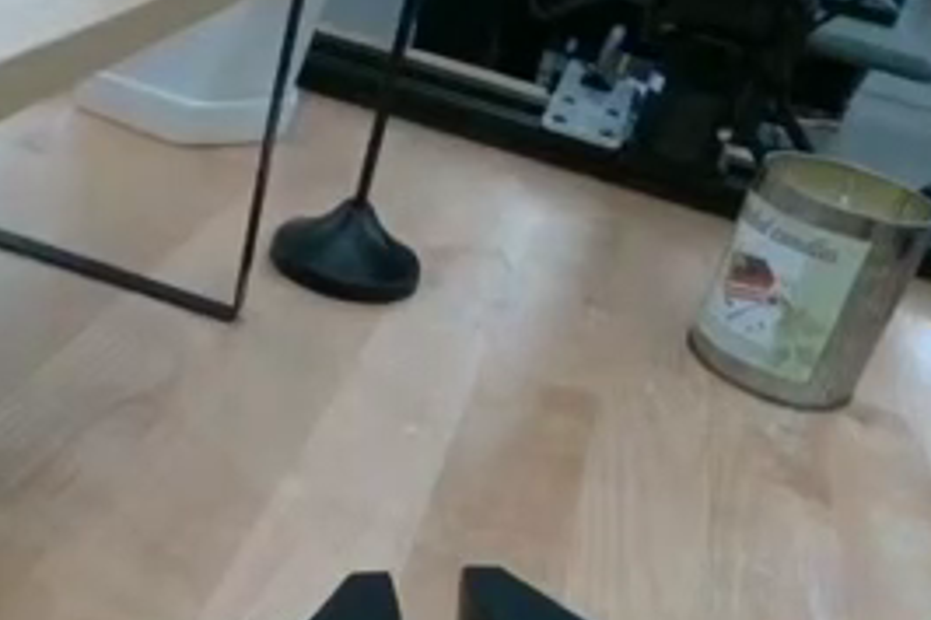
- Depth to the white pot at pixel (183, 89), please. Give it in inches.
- About 23.3 in
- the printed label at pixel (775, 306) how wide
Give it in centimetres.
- About 4.9 cm
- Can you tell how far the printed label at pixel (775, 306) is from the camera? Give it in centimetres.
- About 47.5 cm
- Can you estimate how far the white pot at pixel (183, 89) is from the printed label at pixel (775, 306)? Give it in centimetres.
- About 31.2 cm
